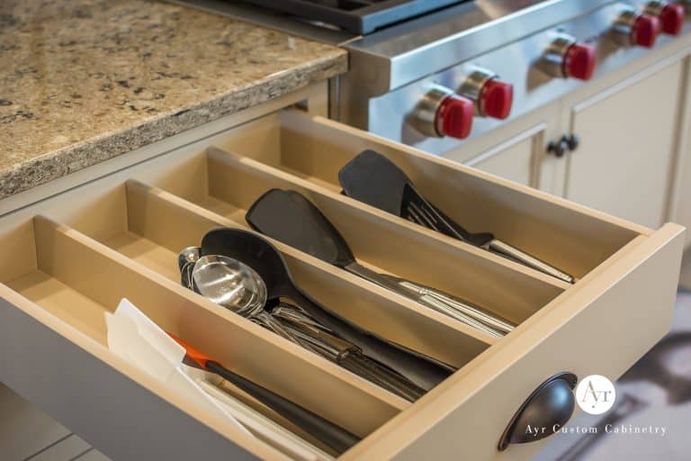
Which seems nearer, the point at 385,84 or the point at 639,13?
the point at 385,84

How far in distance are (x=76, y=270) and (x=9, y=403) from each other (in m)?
0.17

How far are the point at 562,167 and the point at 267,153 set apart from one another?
593 millimetres

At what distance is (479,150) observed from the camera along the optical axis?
4.38 feet

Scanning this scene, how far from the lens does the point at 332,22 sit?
3.81ft

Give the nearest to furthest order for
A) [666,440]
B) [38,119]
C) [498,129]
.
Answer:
1. [38,119]
2. [498,129]
3. [666,440]

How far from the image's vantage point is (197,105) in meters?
0.96

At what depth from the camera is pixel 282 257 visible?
840mm

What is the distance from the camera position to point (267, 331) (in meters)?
0.72

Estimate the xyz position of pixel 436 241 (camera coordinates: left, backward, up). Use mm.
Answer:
(-84, -870, -10)

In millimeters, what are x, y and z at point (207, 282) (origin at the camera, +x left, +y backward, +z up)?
(126, -861, -47)

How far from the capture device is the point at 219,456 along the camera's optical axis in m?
0.58

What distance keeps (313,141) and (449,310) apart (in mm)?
329

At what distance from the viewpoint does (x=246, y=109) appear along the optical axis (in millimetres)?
1046

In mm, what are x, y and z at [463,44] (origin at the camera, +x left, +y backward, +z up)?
(-147, -1175, 231)

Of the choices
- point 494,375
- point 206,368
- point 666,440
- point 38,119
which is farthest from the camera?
point 666,440

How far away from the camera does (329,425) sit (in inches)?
26.5

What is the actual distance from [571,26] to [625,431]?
0.72 m

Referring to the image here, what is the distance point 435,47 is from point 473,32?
7cm

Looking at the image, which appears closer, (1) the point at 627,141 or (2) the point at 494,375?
(2) the point at 494,375

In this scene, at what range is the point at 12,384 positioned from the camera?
32.2 inches

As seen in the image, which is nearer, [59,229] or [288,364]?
[288,364]

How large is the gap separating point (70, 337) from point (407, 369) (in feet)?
0.83
